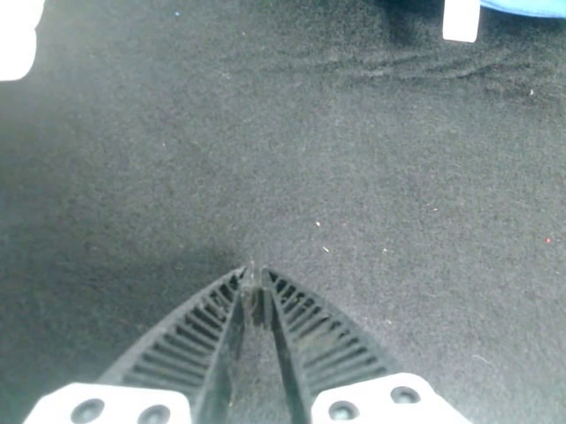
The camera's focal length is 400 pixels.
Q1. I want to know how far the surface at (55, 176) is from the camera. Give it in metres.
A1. 0.150 metres

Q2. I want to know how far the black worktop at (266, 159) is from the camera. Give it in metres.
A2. 0.163 metres

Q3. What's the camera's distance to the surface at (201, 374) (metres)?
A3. 0.086 metres

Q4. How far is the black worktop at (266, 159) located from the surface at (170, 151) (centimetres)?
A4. 3.8 centimetres

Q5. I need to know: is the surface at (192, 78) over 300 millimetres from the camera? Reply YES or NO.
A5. NO

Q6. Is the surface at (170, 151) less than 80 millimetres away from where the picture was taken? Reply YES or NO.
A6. NO

